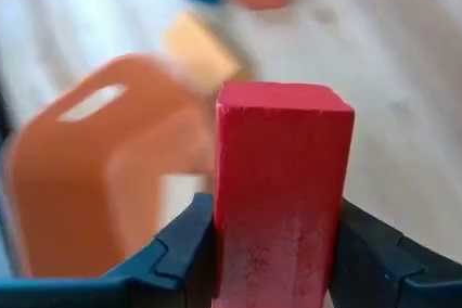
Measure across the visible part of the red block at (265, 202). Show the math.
Actual size ≈ 2.8 cm
Opposite edges: (214, 201), (340, 205)
Size in pixels = √((340 − 214)² + (205 − 201)²) = 126 px
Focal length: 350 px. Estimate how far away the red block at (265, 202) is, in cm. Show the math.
Depth = focal length × actual size / size in pixels = 350 × 2.8 / 126 = 7.8 cm
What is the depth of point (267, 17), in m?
0.245
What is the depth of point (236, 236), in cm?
8.0
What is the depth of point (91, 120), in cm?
26.2
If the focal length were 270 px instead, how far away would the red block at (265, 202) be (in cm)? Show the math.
Depth = focal length × actual size / size in pixels = 270 × 2.8 / 126 = 6.0 cm
